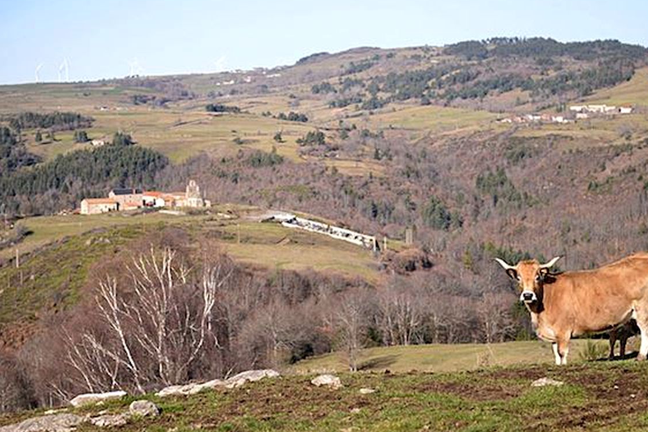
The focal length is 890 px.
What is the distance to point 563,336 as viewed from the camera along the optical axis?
851 inches

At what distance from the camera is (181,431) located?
17104 millimetres

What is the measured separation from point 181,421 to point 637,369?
972 cm

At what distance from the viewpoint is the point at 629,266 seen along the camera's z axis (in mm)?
22098

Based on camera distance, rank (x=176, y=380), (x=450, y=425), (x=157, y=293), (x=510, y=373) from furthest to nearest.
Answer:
(x=157, y=293) → (x=176, y=380) → (x=510, y=373) → (x=450, y=425)

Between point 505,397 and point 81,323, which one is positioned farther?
point 81,323

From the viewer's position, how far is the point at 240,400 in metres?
19.5

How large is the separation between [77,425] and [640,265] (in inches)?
544

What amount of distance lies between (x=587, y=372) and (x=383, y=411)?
4.91 meters

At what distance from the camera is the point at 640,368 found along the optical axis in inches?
752

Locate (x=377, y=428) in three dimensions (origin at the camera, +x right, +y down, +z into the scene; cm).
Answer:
(97, 387, 1615)

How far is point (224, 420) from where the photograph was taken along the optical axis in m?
17.7

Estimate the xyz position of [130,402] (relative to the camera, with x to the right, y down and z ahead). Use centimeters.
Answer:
(-438, 424, 2020)

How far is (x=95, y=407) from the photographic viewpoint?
20.1 meters

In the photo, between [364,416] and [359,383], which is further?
[359,383]

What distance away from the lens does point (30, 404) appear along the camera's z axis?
200 ft

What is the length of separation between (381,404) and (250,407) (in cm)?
283

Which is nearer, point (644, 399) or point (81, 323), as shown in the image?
point (644, 399)

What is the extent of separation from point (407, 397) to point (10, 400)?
48402 millimetres

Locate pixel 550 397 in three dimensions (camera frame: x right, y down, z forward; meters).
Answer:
(4.42, 3.54, 17.24)

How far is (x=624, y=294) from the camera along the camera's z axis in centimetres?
2176

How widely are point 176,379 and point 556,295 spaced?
983 inches

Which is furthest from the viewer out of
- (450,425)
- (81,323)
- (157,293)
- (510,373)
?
(81,323)
